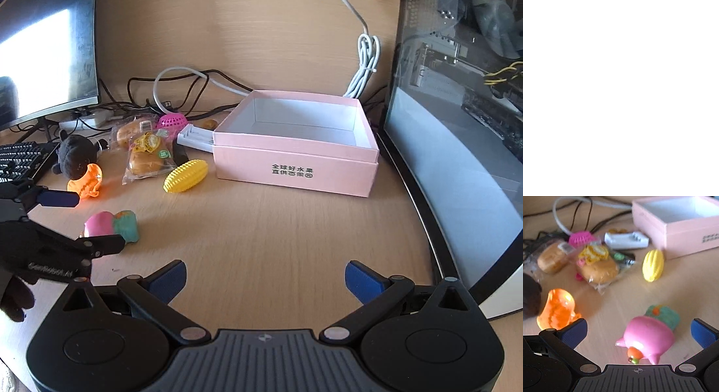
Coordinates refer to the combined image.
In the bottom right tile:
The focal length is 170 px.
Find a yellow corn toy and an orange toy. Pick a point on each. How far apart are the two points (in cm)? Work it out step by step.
Yellow corn toy: pixel (653, 265), depth ≈ 23.9 cm
Orange toy: pixel (556, 309), depth ≈ 18.7 cm
Offset across the image ≈ 13.2 cm
Depth offset = 23.9 - 18.7 = 5.2 cm
Distance = sqrt(offset across the image^2 + depth offset^2) = sqrt(13.2^2 + 5.2^2) = 14.2 cm
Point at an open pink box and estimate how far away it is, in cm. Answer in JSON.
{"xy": [688, 220], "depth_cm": 25.3}
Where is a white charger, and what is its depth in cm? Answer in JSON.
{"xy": [626, 240], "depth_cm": 32.7}
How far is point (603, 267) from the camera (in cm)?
24.1
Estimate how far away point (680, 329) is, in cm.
18.3
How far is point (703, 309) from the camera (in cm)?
20.0
